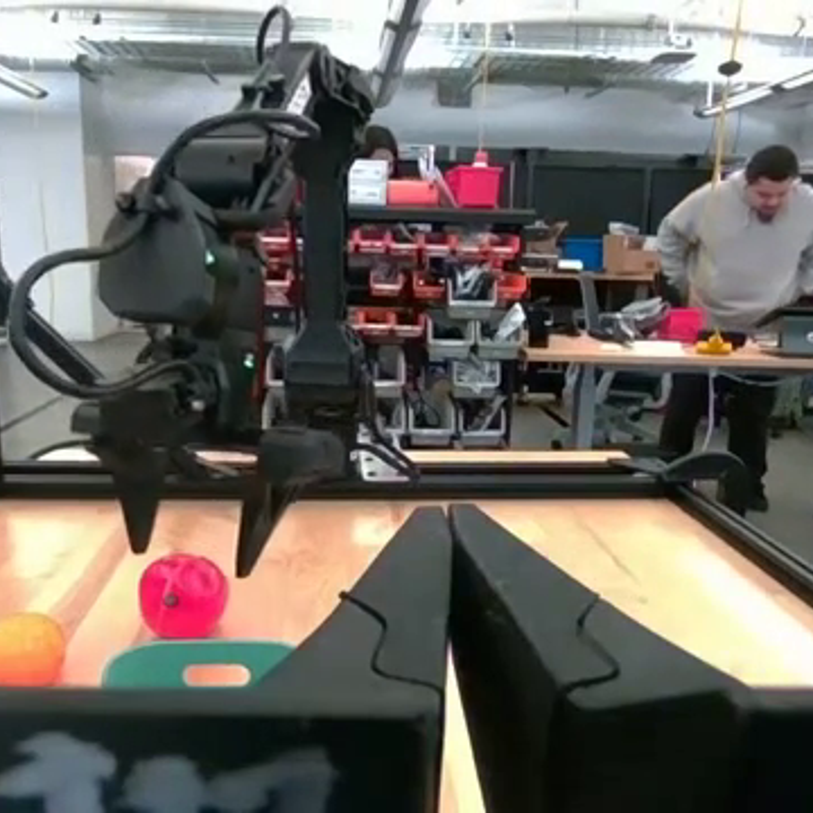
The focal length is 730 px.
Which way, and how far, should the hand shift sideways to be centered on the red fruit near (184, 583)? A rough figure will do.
13 cm to the left

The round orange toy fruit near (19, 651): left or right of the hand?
left

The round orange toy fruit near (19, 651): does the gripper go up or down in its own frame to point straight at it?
down

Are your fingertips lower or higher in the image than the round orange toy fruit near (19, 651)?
higher

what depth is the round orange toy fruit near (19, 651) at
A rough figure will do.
42 cm

